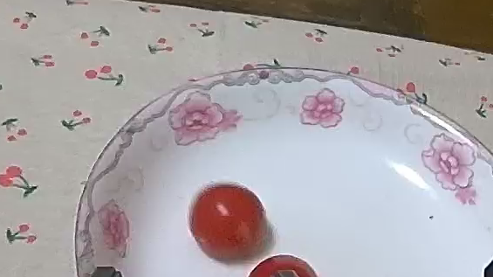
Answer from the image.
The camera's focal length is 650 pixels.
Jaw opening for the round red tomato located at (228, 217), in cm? 2.9cm
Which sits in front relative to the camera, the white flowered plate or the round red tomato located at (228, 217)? The round red tomato
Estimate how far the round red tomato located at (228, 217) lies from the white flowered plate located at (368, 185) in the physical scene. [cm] 7.9cm
